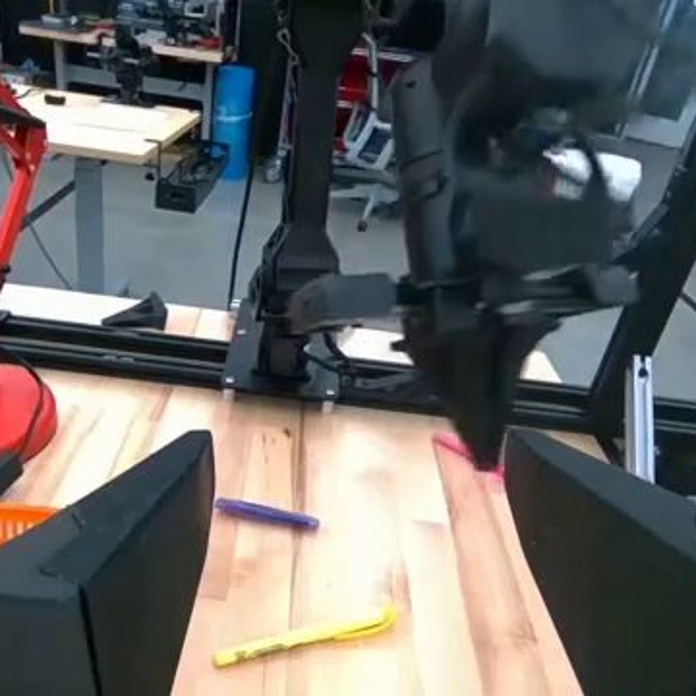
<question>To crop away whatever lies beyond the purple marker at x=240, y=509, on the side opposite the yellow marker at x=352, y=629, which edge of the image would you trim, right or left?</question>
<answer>Left</answer>
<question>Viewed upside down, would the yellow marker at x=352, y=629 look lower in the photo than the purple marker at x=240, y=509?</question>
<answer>No</answer>
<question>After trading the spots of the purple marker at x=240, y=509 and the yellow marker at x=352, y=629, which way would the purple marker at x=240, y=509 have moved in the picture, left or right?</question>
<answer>Right</answer>
